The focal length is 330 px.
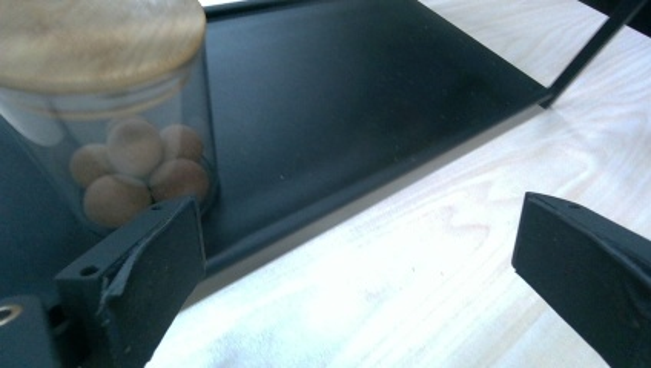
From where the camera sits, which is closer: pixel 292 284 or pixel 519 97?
pixel 292 284

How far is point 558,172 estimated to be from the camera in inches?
8.95

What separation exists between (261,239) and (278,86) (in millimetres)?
112

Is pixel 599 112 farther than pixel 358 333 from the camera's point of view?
Yes

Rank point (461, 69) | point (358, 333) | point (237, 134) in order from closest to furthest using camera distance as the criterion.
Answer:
point (358, 333), point (237, 134), point (461, 69)

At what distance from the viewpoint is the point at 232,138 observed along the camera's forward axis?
187 mm

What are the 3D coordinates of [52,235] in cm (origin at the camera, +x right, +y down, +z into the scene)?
(-11.4, 2.1, 13.8)

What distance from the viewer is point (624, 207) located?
216 millimetres

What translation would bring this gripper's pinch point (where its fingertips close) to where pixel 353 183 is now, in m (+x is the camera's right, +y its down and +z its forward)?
(0.006, -0.008, 0.069)

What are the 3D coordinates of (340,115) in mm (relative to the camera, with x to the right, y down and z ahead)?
(9, -43, 211)

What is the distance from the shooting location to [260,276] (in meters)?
0.144

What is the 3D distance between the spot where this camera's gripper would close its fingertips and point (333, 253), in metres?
0.051

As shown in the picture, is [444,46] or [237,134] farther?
[444,46]

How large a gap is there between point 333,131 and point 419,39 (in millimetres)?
148

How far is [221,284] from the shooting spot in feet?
0.458

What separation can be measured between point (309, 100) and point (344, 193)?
7.3 cm

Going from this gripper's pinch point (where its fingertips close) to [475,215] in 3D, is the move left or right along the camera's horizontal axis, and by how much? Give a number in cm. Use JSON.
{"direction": "right", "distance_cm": 7.5}

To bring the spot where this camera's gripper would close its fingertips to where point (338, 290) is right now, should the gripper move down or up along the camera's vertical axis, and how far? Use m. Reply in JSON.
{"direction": "down", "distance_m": 0.039}

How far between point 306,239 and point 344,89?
0.116m

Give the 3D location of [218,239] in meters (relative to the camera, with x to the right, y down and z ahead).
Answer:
(-0.047, 0.024, 0.147)

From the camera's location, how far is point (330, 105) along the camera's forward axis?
0.216m

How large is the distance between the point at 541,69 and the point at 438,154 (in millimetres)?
175

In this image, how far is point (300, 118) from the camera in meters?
0.204

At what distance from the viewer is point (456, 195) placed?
19.6cm

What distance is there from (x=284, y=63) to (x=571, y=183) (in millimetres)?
213

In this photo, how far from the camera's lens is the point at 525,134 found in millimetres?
249

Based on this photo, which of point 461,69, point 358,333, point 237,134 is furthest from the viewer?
point 461,69
